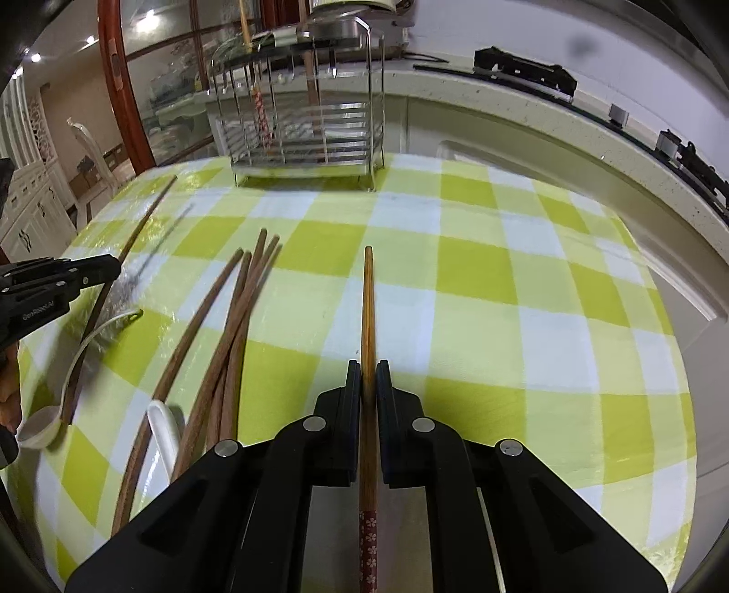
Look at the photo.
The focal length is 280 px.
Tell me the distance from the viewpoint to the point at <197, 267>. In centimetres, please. 19.4 cm
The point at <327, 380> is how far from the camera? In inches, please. 5.4 in
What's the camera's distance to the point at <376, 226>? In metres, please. 0.215 m
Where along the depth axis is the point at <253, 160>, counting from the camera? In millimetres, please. 237 mm
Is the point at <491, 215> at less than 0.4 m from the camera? Yes
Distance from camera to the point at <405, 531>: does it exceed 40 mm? Yes
